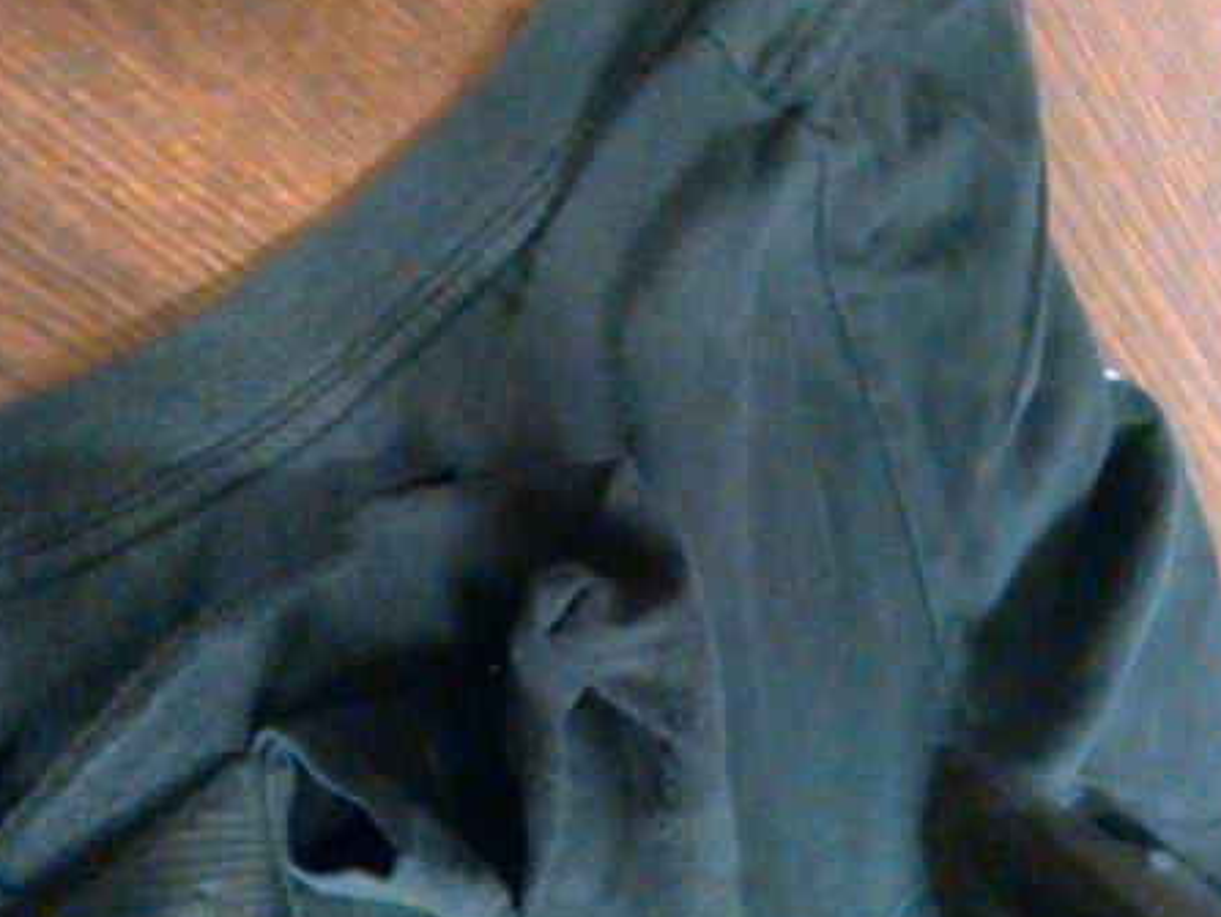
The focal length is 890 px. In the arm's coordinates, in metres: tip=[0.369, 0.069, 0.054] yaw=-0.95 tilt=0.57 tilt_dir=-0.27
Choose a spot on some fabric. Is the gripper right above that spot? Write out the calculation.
Fabric: at (444, 633)
Going straight down, the gripper lands at: (430, 648)
Error right in the picture: about 0.003 m
Error up in the picture: about 0.002 m
Picture right, in the arm's axes = (cos(yaw), sin(yaw)) = (cos(-0.95), sin(-0.95)) = (0.582, -0.813)
Picture up, in the arm's axes = (-sin(yaw), cos(yaw)) = (0.813, 0.582)
Move = error right * picture right + error up * picture up = 0.003 * (0.582, -0.813) + 0.002 * (0.813, 0.582) = (0.003, -0.001) m
Target = tip + move = (0.369, 0.069) + (0.003, -0.001) = (0.372, 0.068) m
Distance to move = sqrt(0.003^2 + (-0.001)^2) = 0.003 m
Lined up (within 0.02 m)? 0.003 < 0.02, so yes
